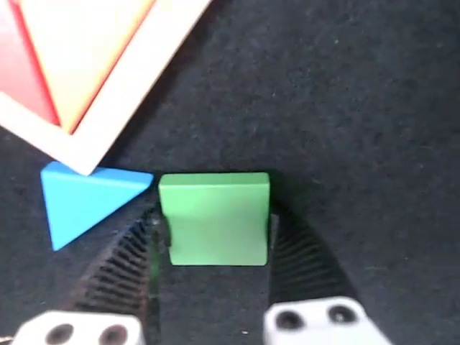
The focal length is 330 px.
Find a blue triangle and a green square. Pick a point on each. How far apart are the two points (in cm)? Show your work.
Blue triangle: pixel (82, 200), depth ≈ 10.8 cm
Green square: pixel (213, 205), depth ≈ 10.7 cm
Gap across the image ≈ 4.3 cm
Depth gap = 10.8 - 10.7 = 0.1 cm
Distance = √(gap across the image² + depth gap²) = √(4.3² + 0.1²) = 4.3 cm
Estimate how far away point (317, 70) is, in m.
0.09
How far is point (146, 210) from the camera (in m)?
0.11
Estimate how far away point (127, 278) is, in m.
0.09
